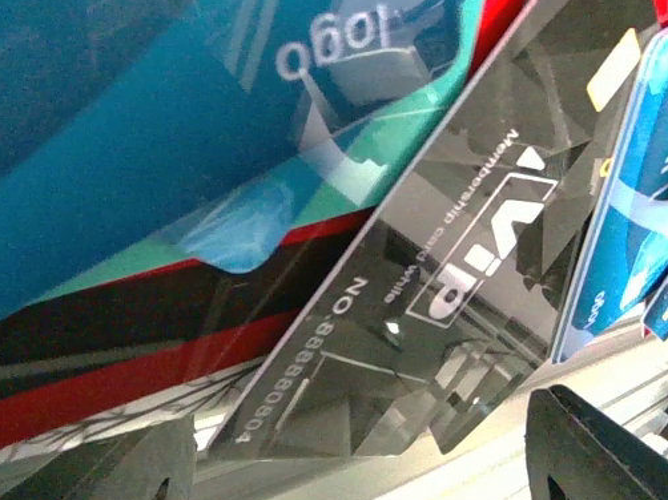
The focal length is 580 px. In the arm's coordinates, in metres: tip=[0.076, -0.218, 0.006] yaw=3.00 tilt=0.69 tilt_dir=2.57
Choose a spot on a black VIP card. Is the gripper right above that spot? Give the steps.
Black VIP card: at (450, 275)
Where the gripper would land: (362, 415)
Gap right in the picture ≈ 0.017 m
Gap up in the picture ≈ 0.023 m
Picture right, in the arm's axes = (cos(yaw), sin(yaw)) = (cos(3.00), sin(3.00)) = (-0.990, 0.141)
Picture up, in the arm's axes = (-sin(yaw), cos(yaw)) = (-0.141, -0.990)
Move = gap right × picture right + gap up × picture up = 0.017 × (-0.990, 0.141) + 0.023 × (-0.141, -0.990) = (-0.020, -0.020) m
New position = tip + move = (0.076, -0.218) + (-0.020, -0.020) = (0.056, -0.238) m
Distance to move = √((-0.020)² + (-0.020)²) = 0.028 m
Lined up (within 0.02 m)? 0.028 ≥ 0.02, so no
